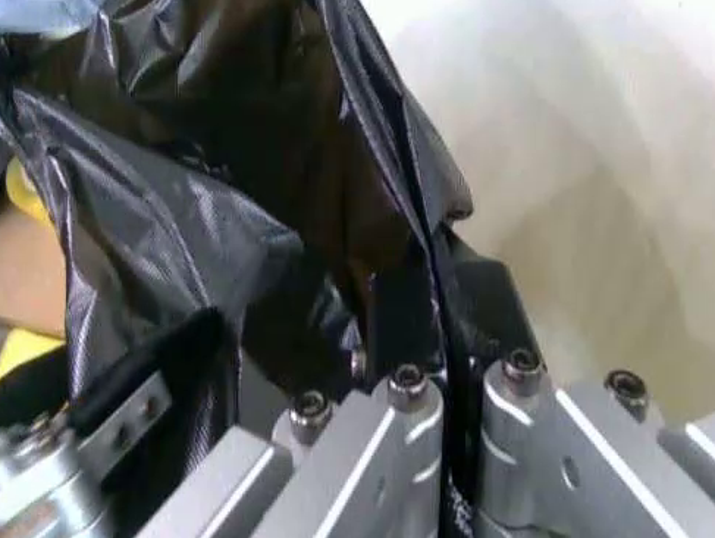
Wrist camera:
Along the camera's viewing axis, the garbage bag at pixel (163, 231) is 7 in out.
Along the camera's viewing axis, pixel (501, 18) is 10 in out.
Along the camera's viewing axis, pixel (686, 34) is 7 in out.
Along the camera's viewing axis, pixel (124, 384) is 5 in out.
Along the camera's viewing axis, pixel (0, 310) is 20 in out.
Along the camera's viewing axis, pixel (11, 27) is 7 in out.
